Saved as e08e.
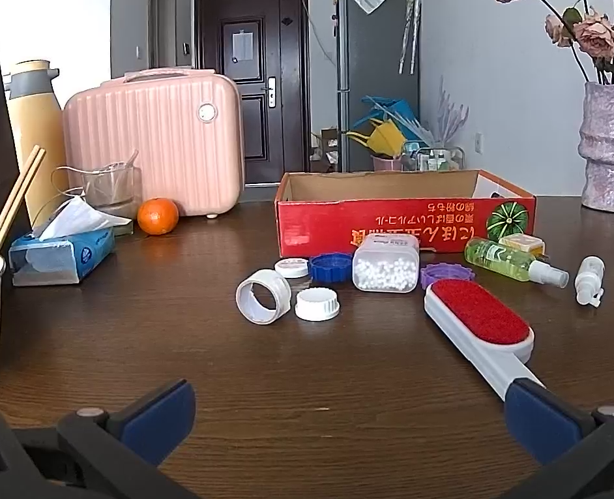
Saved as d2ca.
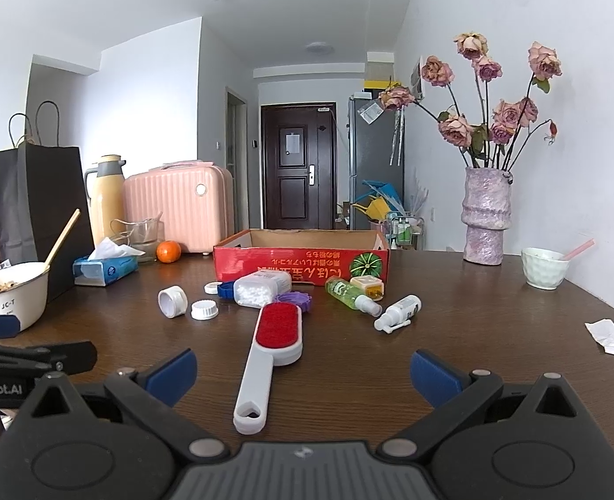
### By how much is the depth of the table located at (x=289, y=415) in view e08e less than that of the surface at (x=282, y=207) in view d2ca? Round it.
192 inches

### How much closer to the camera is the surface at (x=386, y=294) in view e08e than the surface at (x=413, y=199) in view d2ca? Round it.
90 inches

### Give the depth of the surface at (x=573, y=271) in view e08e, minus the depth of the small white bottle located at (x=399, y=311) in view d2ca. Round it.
4 inches

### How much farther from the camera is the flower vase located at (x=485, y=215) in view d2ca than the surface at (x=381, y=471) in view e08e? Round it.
18 inches

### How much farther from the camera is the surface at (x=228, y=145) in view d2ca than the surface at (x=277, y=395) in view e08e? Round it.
143 inches

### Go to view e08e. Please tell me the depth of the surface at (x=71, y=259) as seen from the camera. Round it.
approx. 21 inches

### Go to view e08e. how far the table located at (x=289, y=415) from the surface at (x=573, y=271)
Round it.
approx. 15 inches

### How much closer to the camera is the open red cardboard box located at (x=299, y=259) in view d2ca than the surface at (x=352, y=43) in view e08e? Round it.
100 inches

